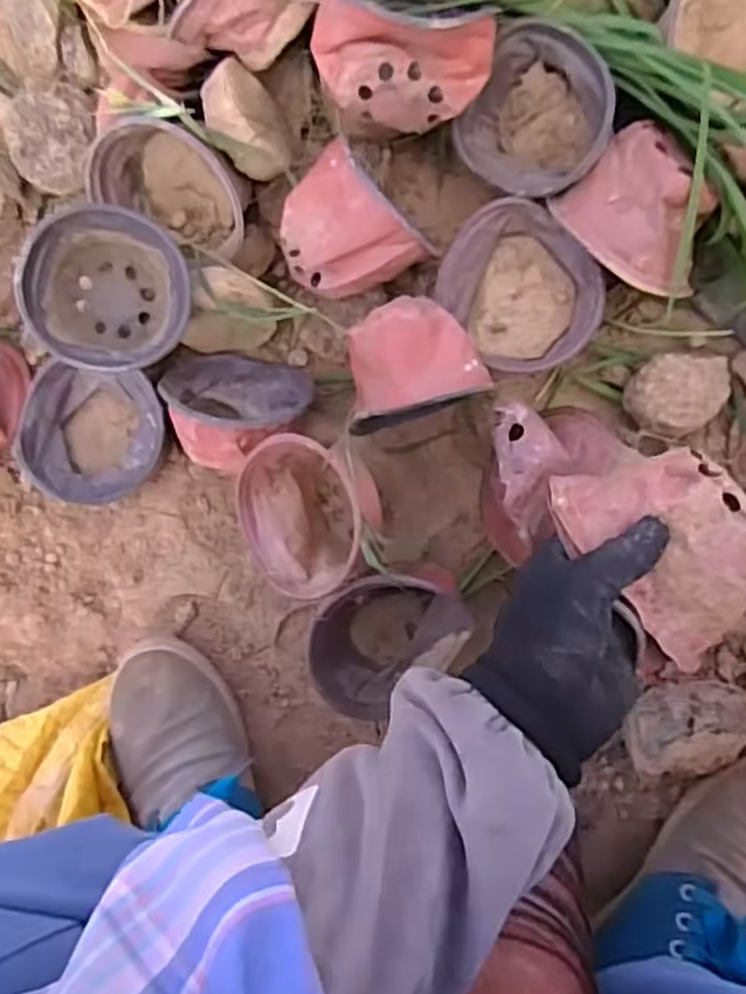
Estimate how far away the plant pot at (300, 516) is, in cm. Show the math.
Endpoints: (300, 434), (300, 601)
Physical span ≈ 11.0 cm
Apparent span = 601 − 434 = 167 px
Focal length ≈ 780 px
Depth = focal length × physical span ÷ apparent span = 780 × 11.0 ÷ 167 = 51.4 cm
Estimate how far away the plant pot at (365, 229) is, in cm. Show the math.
Endpoints: (330, 142), (427, 258)
Physical span ≈ 9.8 cm
Apparent span = √((427 − 330)² + (258 − 142)²) = 151 px
Depth = focal length × physical span ÷ apparent span = 780 × 9.8 ÷ 151 = 50.6 cm
